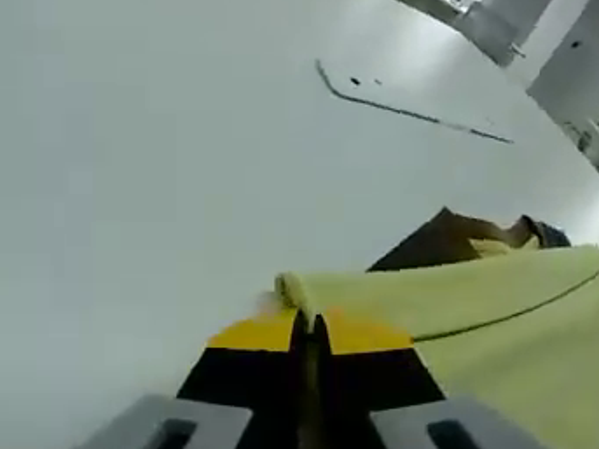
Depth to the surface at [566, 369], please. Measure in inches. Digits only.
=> 6.3
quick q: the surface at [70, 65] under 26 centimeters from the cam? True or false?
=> True.
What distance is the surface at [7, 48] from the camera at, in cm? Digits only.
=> 15.2
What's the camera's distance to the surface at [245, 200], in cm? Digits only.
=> 17.0
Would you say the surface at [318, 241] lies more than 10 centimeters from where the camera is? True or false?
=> True.
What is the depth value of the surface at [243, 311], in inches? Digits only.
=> 5.3
